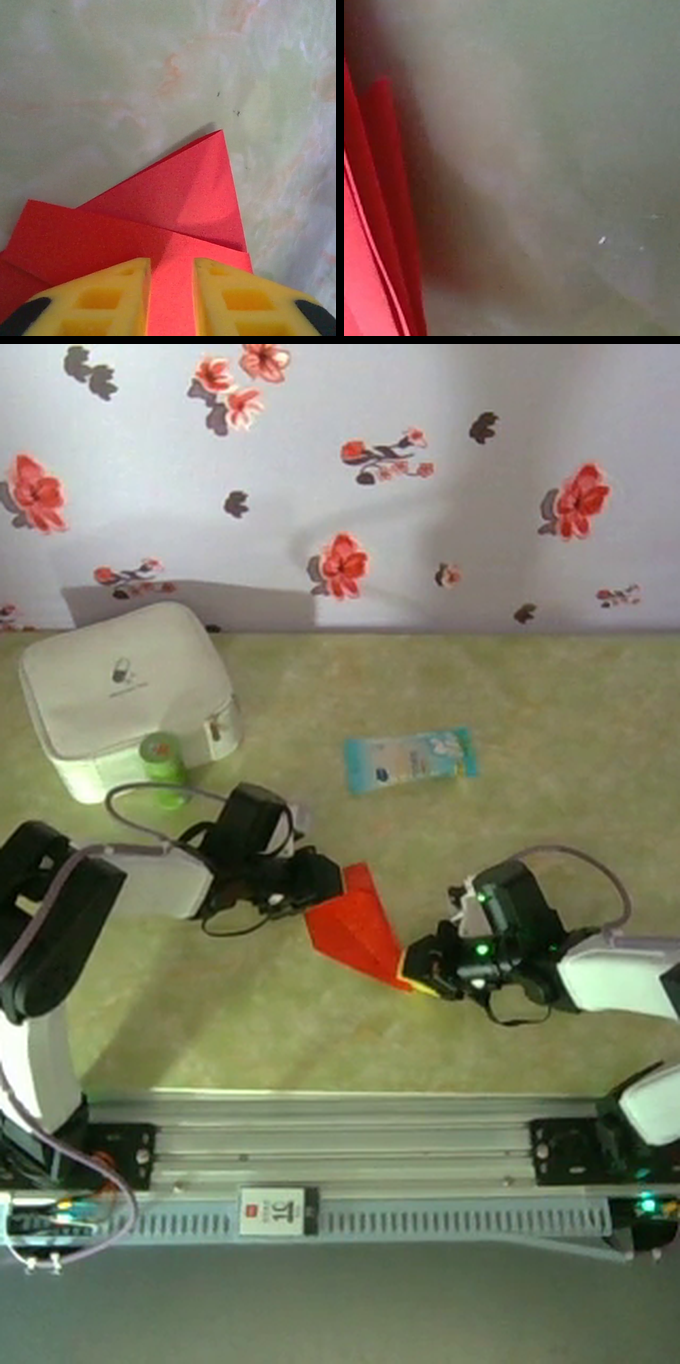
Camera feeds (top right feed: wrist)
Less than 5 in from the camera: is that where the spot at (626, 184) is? yep
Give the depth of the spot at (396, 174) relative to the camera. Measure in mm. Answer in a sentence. From where the picture was taken, the spot at (396, 174) is about 96 mm away.
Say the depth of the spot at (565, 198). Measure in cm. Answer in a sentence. The distance from the camera to the spot at (565, 198) is 7.6 cm.
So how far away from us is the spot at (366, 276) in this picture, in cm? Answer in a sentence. The camera is separated from the spot at (366, 276) by 10.4 cm.
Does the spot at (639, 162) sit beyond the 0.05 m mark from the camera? yep
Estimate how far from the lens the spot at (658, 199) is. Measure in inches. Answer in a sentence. The spot at (658, 199) sits 2.7 in from the camera.
